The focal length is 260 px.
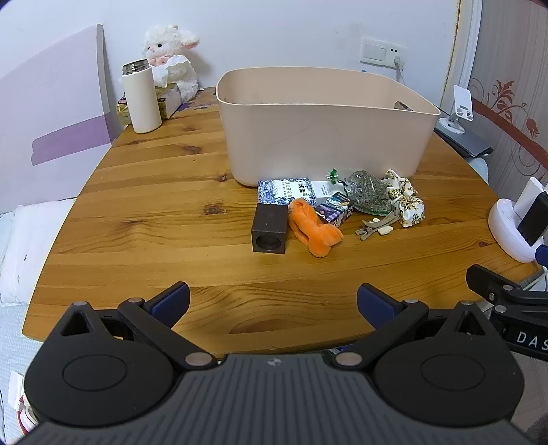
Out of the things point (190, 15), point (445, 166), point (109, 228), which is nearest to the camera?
point (109, 228)

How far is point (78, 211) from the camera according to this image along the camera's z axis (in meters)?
0.299

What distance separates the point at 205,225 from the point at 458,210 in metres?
0.353

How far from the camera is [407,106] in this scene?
1.159ft

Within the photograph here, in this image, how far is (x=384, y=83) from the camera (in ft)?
1.271

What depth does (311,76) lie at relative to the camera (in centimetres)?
39.3

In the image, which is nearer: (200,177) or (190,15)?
(200,177)

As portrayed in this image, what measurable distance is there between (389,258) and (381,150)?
0.134 m

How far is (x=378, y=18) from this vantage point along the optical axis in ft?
1.829

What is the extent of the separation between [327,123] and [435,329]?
0.748 feet

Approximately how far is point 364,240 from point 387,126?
0.443 feet

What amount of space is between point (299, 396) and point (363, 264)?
21.8 cm

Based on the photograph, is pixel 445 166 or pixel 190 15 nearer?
pixel 445 166

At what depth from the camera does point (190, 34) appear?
492 mm

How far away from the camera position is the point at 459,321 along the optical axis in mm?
70

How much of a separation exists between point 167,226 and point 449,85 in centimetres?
106.6

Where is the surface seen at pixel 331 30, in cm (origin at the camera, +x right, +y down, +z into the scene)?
(16.8, -57.4, 59.3)

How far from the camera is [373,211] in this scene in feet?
0.951

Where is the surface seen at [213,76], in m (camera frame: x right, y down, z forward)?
(-0.185, -0.439, 0.659)

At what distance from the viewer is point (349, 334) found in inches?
7.65

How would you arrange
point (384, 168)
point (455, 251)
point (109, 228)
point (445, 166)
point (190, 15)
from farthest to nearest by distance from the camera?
point (190, 15), point (445, 166), point (384, 168), point (109, 228), point (455, 251)

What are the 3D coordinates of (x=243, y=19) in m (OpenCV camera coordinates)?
(-0.089, -0.569, 0.543)

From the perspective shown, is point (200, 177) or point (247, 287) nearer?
point (247, 287)
